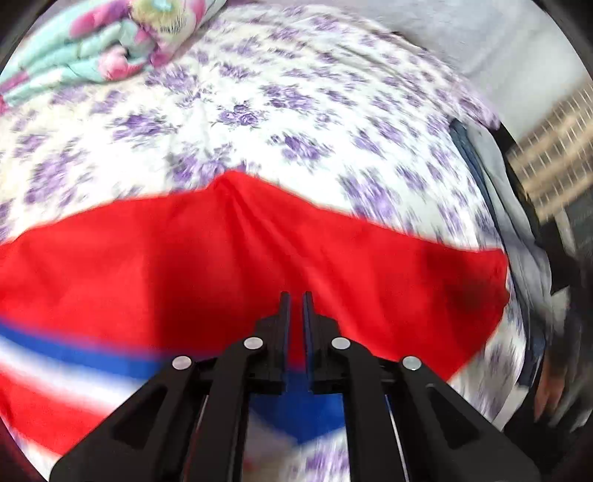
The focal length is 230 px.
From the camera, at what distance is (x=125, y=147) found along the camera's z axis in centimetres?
13.2

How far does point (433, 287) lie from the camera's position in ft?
0.664

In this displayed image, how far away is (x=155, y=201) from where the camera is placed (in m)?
0.131

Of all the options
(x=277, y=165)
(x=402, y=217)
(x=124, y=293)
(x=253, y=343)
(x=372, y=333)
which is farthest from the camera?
(x=402, y=217)

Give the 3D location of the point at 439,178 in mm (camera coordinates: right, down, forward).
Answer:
(243, -111, 318)

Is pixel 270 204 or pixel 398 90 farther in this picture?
pixel 398 90

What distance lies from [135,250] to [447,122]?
2.500 feet

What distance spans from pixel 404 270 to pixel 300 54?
43.1 cm

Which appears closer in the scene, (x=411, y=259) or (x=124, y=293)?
(x=124, y=293)

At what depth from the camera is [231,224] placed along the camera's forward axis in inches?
5.88

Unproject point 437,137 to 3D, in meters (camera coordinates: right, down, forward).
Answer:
(0.321, -0.238, 0.398)

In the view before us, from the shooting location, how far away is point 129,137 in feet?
0.449

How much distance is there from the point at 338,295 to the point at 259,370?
10.3 centimetres

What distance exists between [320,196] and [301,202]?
3.1 cm

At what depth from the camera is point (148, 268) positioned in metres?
0.113

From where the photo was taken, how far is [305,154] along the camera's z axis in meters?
0.216

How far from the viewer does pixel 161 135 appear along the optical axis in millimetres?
156
